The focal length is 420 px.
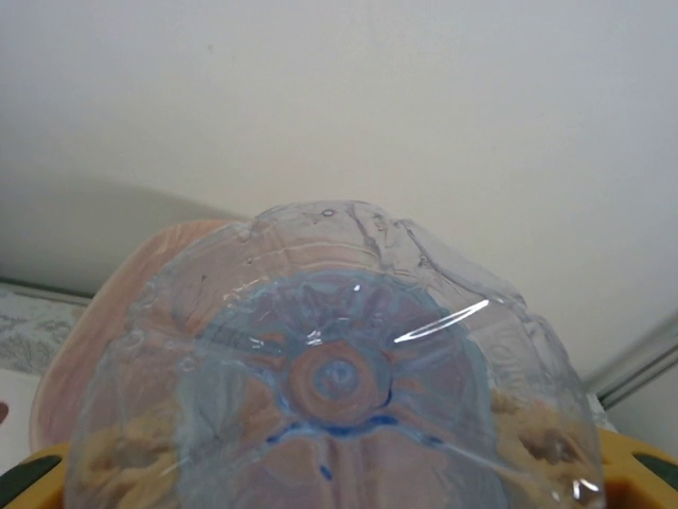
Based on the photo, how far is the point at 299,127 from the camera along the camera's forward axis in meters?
0.500

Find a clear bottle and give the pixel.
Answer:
[340,371]

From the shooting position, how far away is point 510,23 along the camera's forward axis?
1.459 feet

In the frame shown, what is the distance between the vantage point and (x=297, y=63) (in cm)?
45.2

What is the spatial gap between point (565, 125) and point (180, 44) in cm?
47.0

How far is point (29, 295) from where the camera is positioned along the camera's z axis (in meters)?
0.566

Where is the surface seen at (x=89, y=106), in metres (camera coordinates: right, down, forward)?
(-0.274, -0.165, 0.462)

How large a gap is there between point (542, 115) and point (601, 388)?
70.7 cm

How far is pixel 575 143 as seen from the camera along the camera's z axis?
548mm

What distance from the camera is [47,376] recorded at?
0.220 meters

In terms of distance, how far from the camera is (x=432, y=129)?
51.7 cm

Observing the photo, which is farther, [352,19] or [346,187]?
[346,187]

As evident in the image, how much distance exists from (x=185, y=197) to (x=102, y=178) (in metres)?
0.102

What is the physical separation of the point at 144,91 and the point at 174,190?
0.126m

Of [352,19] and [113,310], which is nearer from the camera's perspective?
[113,310]

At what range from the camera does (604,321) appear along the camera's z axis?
82.0 cm

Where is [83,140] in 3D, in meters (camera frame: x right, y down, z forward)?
(-0.295, -0.134, 0.486)

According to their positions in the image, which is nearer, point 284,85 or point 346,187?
point 284,85
